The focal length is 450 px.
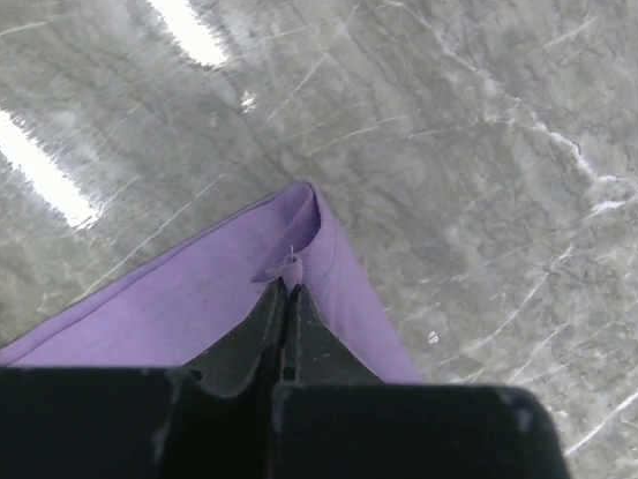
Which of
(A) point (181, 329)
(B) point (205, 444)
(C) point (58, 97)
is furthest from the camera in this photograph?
(A) point (181, 329)

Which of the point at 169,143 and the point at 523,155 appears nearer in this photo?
the point at 169,143

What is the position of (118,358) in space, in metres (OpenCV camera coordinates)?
(-0.092, 0.055, 0.204)

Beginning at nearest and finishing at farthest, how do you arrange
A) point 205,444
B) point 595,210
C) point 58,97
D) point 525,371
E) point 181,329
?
1. point 205,444
2. point 58,97
3. point 181,329
4. point 595,210
5. point 525,371

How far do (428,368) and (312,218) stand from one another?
117mm

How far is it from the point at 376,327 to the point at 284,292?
0.358ft

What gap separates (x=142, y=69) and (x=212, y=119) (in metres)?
0.033

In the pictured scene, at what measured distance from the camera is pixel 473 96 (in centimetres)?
21.3

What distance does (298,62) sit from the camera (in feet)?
0.623

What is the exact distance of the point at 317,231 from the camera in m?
0.201

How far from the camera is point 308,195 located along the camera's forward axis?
20.5 cm

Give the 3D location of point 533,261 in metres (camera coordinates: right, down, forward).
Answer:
(0.118, 0.012, 0.249)

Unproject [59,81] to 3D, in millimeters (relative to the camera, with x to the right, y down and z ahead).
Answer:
(-101, -61, 171)

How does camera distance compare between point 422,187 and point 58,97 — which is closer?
point 58,97

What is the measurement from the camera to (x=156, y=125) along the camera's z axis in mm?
184

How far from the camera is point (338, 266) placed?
21.0 centimetres

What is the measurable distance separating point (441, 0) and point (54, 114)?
168 mm

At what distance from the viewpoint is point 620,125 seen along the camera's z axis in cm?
23.6

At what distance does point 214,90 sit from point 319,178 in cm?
5.9

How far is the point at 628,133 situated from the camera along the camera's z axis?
23.9cm

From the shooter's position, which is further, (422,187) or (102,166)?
(422,187)

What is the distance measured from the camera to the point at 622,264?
0.871ft

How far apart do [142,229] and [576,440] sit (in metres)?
0.305
